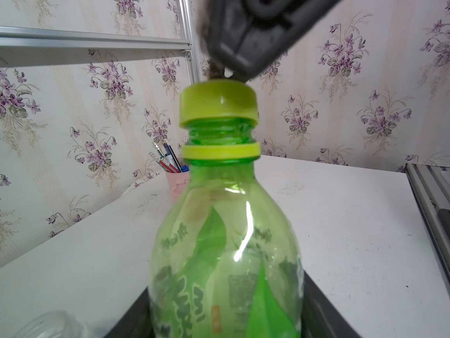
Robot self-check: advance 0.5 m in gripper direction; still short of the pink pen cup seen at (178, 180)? no
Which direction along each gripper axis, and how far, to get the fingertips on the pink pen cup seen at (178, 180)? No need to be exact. 11 cm left, 11 cm down and 28 cm forward
